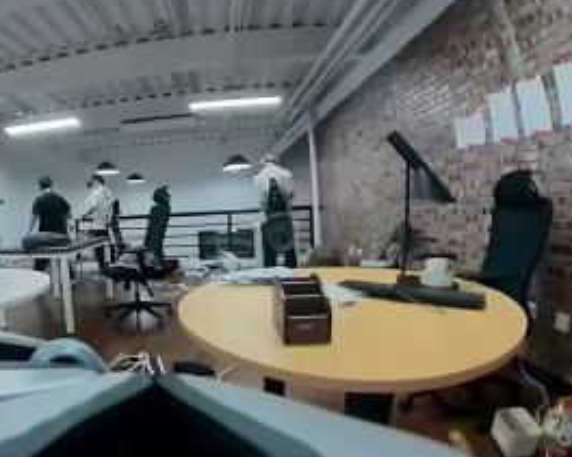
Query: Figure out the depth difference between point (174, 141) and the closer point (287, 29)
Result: roughly 4.9 feet
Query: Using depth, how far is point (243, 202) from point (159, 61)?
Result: roughly 8.9 feet
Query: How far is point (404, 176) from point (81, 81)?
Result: roughly 12.1 feet
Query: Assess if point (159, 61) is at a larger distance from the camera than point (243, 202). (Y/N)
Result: N
